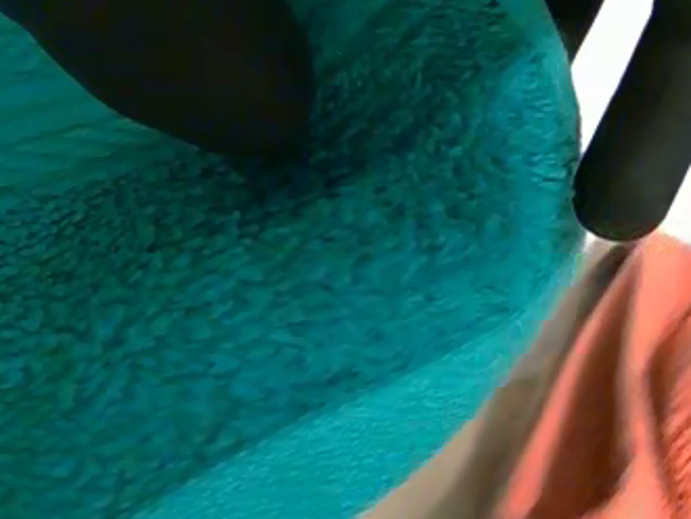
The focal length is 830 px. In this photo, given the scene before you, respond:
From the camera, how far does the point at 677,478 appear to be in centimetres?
16.3

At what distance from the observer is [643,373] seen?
7.53 inches

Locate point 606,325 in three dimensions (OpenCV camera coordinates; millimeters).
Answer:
(72, 18, 226)

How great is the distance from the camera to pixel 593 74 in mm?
391

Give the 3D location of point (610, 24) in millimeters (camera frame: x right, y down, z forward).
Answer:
(140, -125, 426)

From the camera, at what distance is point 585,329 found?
0.23 metres

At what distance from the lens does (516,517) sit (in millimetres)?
172

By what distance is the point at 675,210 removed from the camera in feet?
1.36

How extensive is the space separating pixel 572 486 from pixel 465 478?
1.89 inches

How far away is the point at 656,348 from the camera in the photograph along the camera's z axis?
205mm

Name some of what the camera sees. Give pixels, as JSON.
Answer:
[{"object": "green towel", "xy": [21, 411]}]

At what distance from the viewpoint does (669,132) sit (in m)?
0.12
